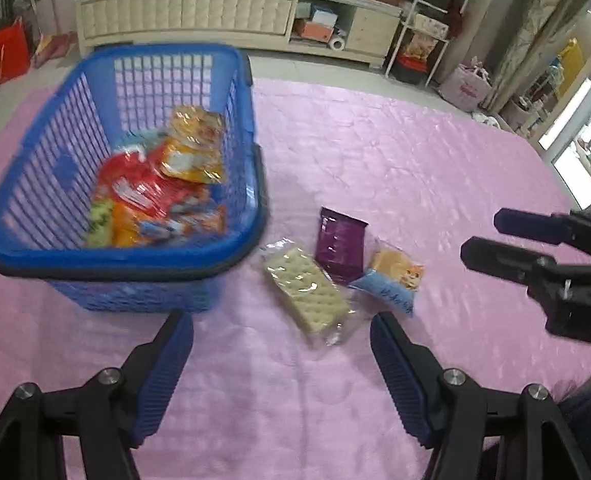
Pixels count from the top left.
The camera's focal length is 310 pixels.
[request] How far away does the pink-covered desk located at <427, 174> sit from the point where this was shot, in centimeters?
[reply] Around 41.7 cm.
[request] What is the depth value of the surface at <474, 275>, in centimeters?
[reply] Around 33.4 cm.
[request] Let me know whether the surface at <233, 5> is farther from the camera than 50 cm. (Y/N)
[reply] Y.
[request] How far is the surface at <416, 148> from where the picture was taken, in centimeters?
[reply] Around 44.9 cm.
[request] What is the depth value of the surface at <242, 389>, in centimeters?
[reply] Around 21.9 cm.
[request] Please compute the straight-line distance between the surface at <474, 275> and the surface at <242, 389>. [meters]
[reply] Around 0.290 m.
